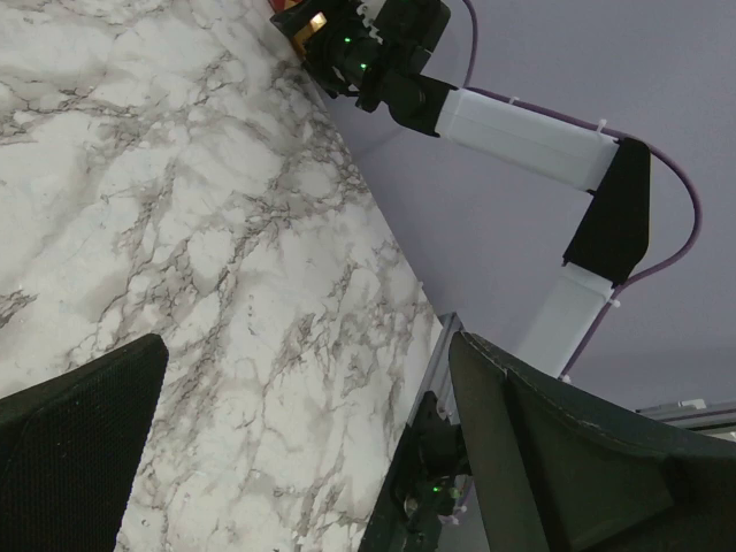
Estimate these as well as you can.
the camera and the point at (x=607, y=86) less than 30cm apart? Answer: No
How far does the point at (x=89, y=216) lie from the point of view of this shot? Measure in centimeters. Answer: Approximately 36.7cm.
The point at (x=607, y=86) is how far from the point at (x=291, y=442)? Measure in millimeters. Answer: My estimate is 603mm.
